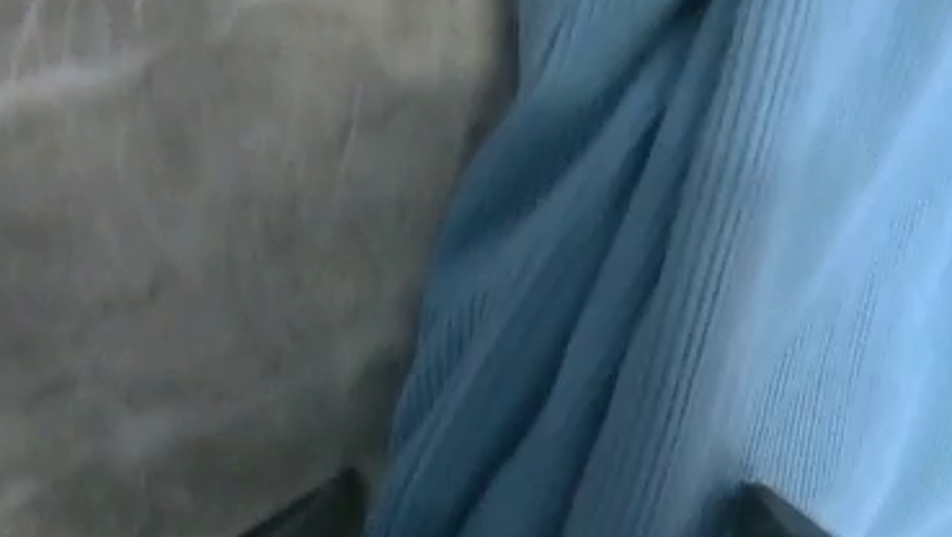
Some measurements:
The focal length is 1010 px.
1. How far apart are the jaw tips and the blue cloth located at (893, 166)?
0.07 metres
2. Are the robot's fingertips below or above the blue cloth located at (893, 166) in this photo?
below
